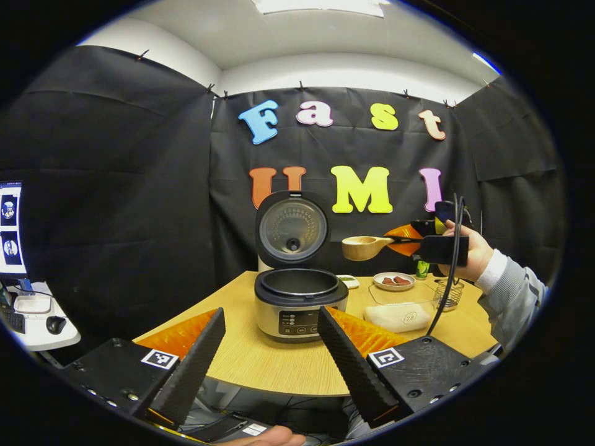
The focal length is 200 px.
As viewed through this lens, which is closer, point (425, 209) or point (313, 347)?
point (313, 347)

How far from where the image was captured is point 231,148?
3.495 feet

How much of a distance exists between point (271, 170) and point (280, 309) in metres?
0.890

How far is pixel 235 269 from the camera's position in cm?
107.9

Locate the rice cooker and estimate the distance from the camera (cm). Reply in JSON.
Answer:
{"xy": [301, 303], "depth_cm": 36.2}

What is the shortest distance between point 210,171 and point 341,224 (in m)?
0.826

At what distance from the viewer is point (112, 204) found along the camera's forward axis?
0.551m

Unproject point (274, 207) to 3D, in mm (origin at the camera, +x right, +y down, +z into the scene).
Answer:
(-62, -46, 524)

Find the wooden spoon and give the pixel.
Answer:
(362, 247)

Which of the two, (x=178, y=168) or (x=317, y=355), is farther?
(x=178, y=168)

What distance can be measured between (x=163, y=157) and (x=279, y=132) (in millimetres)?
679

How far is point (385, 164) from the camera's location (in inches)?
40.18

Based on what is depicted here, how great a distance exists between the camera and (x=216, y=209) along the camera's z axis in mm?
1069

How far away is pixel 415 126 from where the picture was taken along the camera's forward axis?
38.22 inches

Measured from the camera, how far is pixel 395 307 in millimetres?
442

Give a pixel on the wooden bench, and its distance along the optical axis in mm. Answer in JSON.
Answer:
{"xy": [259, 362], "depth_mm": 302}

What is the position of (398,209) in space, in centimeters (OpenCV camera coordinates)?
(57.1, -8.9, 100.2)

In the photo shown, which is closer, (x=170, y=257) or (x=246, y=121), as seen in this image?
(x=170, y=257)

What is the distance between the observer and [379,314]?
0.443 meters

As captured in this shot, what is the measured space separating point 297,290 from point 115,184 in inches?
33.91
